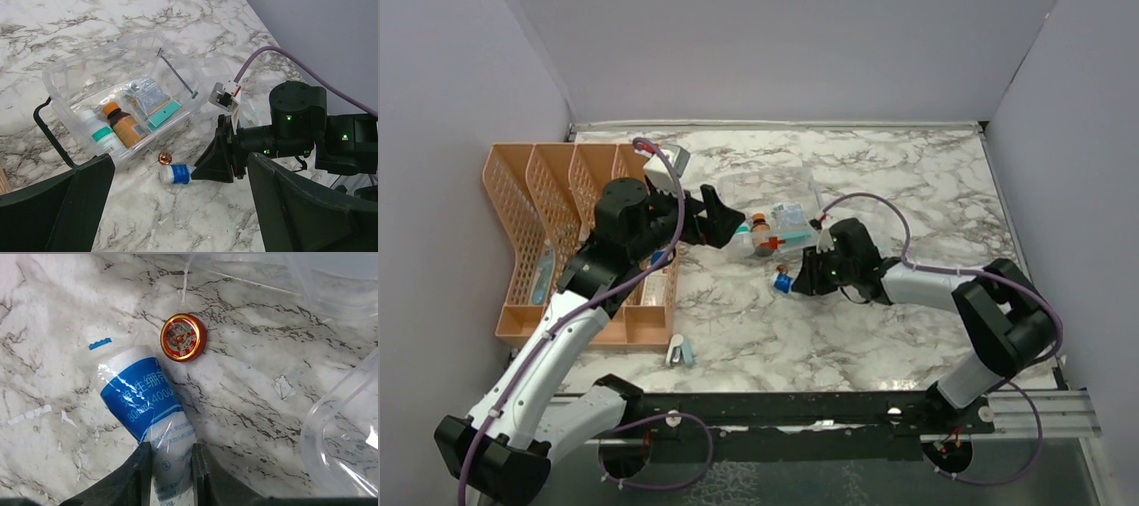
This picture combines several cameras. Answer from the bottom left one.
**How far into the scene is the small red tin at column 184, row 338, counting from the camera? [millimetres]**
150 millimetres

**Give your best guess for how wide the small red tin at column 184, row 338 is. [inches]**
1.0 inches

